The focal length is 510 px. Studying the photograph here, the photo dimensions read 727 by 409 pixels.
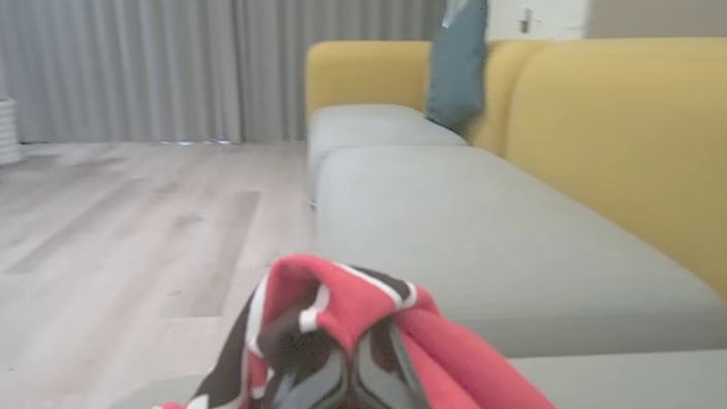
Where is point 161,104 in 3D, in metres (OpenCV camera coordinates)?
(-1.438, -0.708, 3.654)

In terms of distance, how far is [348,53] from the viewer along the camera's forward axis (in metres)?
2.858

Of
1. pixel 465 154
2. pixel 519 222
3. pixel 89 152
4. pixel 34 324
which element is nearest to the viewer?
pixel 519 222

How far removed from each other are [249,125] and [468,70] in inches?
87.84

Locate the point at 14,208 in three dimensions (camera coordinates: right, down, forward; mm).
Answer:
(-1525, 12, 2151)

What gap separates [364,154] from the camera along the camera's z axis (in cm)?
152.1

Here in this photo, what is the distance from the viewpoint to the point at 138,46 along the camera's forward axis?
354.7 centimetres

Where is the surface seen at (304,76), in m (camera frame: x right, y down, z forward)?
(-0.422, -0.904, 3.725)

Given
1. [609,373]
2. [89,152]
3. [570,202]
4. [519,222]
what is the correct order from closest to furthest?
[609,373] → [519,222] → [570,202] → [89,152]

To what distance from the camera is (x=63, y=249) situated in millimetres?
1719

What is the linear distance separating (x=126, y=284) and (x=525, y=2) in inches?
79.14

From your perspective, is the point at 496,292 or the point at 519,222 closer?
the point at 496,292

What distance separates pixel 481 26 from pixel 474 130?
0.360 metres

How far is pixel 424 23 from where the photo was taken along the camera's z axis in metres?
3.716

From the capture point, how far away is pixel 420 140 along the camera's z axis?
174.9 centimetres

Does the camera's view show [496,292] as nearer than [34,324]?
Yes

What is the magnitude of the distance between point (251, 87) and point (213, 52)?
0.340m

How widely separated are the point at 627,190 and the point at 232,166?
2323 millimetres

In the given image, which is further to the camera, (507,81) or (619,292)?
(507,81)

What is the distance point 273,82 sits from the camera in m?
3.712

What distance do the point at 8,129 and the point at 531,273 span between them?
10.481 ft

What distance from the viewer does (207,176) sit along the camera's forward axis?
270.8 cm

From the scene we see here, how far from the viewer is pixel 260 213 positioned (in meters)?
2.121
